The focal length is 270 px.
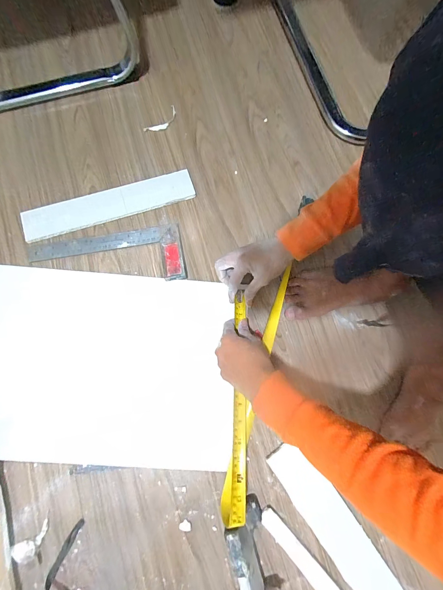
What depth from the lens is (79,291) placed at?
21.22 inches

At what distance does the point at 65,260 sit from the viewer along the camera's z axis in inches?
21.19

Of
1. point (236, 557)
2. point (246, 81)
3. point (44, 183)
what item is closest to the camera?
point (236, 557)

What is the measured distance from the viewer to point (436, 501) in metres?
0.225

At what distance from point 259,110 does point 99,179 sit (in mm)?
403

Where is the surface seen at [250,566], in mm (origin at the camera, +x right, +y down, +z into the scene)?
(42, 399, 395)

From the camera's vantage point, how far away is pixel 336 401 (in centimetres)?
51.8

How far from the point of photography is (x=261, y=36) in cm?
64.3

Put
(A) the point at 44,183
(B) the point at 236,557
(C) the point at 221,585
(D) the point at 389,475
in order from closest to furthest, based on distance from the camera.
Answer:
(D) the point at 389,475 → (B) the point at 236,557 → (C) the point at 221,585 → (A) the point at 44,183

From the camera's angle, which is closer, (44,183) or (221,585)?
(221,585)

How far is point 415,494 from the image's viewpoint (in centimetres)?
23.2

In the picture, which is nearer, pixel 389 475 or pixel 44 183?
pixel 389 475

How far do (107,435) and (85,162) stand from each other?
0.559 m

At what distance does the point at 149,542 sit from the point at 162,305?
0.410 m

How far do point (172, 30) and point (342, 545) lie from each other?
4.082ft

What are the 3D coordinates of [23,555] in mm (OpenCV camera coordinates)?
(-326, 430, 444)

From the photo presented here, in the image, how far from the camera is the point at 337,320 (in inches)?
21.31

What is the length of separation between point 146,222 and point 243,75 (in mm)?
432

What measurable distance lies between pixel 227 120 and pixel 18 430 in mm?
750

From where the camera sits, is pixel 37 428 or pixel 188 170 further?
pixel 188 170

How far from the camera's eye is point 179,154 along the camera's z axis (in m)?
0.601

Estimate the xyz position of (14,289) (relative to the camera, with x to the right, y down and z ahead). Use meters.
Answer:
(-0.399, -0.011, 0.518)

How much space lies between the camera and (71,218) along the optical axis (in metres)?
0.546
